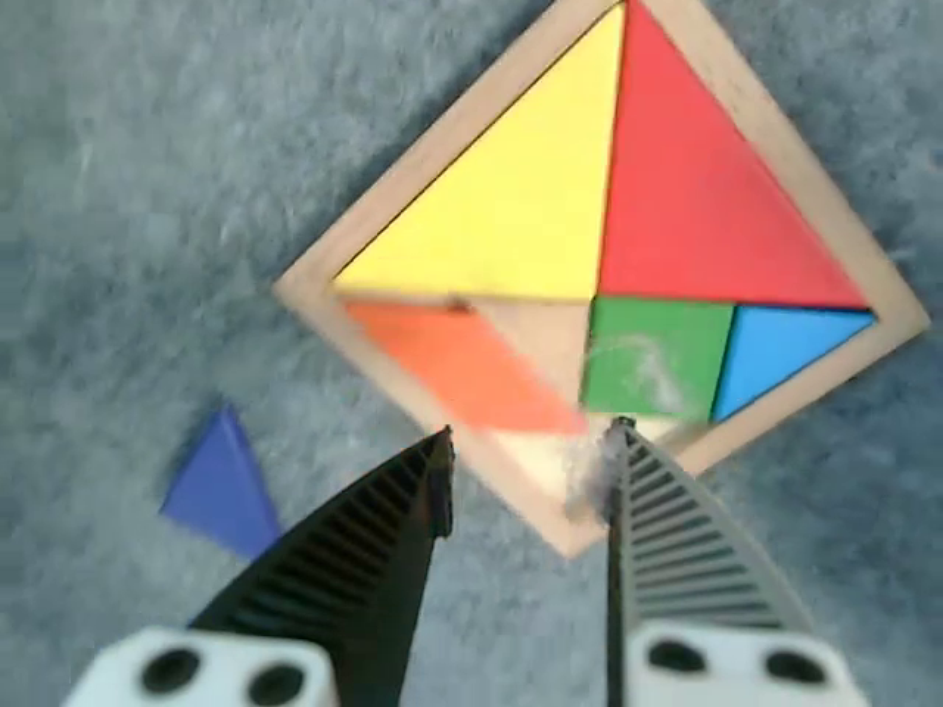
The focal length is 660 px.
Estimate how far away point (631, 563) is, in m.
0.09
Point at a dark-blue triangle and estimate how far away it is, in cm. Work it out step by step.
Position in the image: (223, 477)
Endpoints: (181, 451), (271, 500)
Size in the image = sqrt((271 - 181)**2 + (500 - 451)**2) = 102 px
Physical size ~ 3.3 cm
Distance from the camera = focal length * physical size / size in the image = 660 * 3.3 / 102 = 21.4 cm
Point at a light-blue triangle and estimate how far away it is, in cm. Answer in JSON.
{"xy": [783, 346], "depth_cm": 17.3}
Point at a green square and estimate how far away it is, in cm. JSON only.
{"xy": [654, 354], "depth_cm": 17.5}
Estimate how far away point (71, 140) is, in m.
0.17
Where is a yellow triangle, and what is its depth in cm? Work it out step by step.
Position in the image: (514, 192)
Endpoints: (475, 142), (599, 270)
Size in the image = sqrt((599 - 475)**2 + (270 - 142)**2) = 178 px
Physical size ~ 4.3 cm
Distance from the camera = focal length * physical size / size in the image = 660 * 4.3 / 178 = 15.9 cm
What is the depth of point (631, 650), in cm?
7.3
